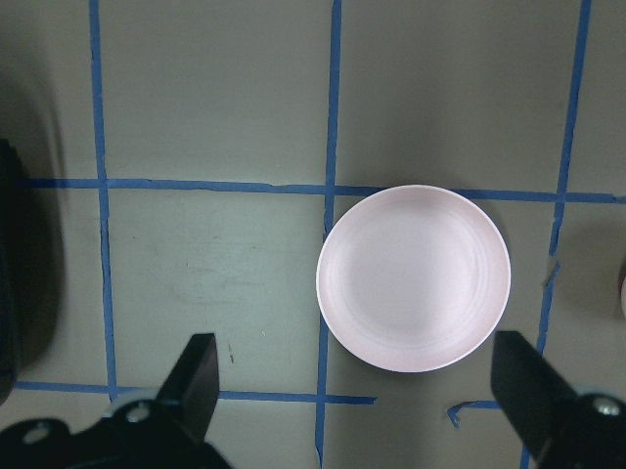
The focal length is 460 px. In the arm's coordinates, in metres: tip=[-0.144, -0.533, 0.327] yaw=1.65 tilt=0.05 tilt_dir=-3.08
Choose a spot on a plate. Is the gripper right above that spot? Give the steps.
Plate: at (414, 278)
Where the gripper would land: (339, 225)
Gap right in the image ≈ 0.080 m
Gap up in the image ≈ -0.063 m
Image right, in the arm's axes = (cos(yaw), sin(yaw)) = (cos(1.65), sin(1.65)) = (-0.079, 0.997)
Image up, in the arm's axes = (-sin(yaw), cos(yaw)) = (-0.997, -0.079)
Move = gap right * image right + gap up * image up = 0.080 * (-0.079, 0.997) + (-0.063) * (-0.997, -0.079) = (0.056, 0.085) m
New position = tip + move = (-0.144, -0.533) + (0.056, 0.085) = (-0.088, -0.448) m
Length of the move = sqrt(0.056^2 + 0.085^2) = 0.102 m
Lined up (within 0.02 m)? 0.102 >= 0.02, so no
